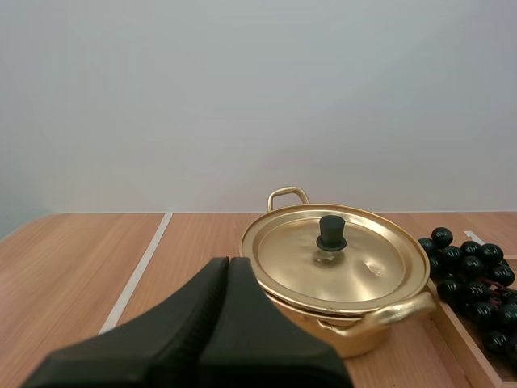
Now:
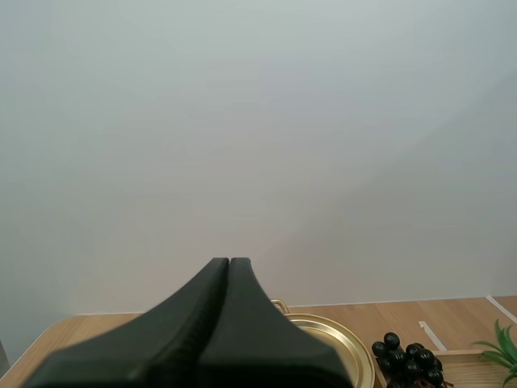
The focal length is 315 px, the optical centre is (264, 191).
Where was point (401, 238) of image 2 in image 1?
[451, 129]
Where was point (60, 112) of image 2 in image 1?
out of view
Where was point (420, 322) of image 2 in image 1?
[466, 232]
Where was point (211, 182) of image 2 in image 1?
[214, 41]
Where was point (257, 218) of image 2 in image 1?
[272, 95]
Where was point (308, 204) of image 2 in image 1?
[339, 78]
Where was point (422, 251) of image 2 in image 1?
[475, 149]
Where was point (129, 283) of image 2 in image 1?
[117, 176]
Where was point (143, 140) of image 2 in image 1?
out of view
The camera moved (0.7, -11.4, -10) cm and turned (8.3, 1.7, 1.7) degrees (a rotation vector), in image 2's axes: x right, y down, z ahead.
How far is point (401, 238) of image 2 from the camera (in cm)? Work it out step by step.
Same point in image 1: (451, 129)
Lens distortion: small
With the camera's turn undone = (451, 129) rotated by (-8.3, -1.7, -1.7) degrees = (434, 171)
Parallax in y = 171 - 238 = -67 px
Pixels from centre = 171 - 191 = -20 px
Depth = (focal length * move down - pixels from centre * move ahead) / parallax = (315 * (-11.4) - (-20) * (-10)) / (-67) = (-3591 - 200) / (-67) = -3791 / (-67) = 56.6 cm
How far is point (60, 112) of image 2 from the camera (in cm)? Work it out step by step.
Same point in image 1: out of view, so can't triangulate
Estimated depth: about 47.2 cm
